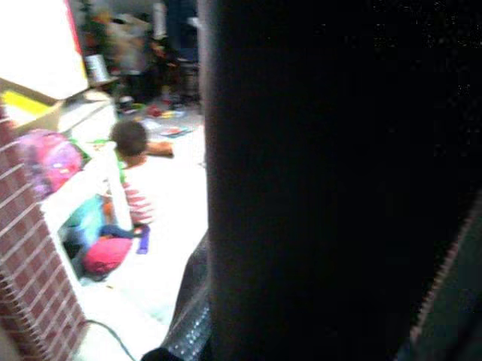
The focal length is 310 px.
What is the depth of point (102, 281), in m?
1.053
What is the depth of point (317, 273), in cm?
6.0
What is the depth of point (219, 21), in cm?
4.3
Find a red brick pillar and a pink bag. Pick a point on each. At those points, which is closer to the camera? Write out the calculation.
Red brick pillar: at (41, 311), depth ≈ 70.5 cm
Pink bag: at (50, 159), depth ≈ 84.0 cm
Comparison: 70.5 < 84.0
Closer to the camera: red brick pillar
